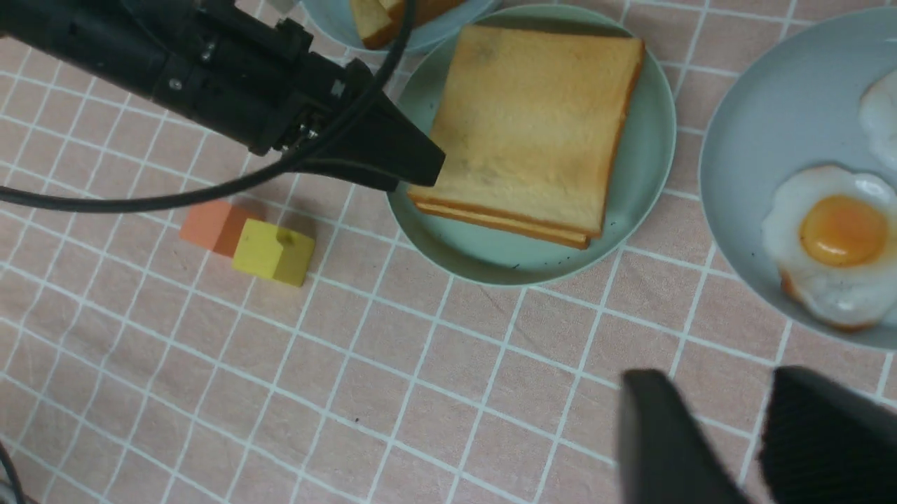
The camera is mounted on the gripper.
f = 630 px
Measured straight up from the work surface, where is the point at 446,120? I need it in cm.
5.1 cm
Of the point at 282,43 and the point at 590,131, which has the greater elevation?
the point at 282,43
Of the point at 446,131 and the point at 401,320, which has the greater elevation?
the point at 446,131
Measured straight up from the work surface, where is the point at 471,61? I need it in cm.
5.2 cm
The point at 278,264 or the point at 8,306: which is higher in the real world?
the point at 278,264
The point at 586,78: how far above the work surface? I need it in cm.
4.3 cm
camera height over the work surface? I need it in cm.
37.6 cm
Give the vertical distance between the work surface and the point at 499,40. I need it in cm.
5.0 cm
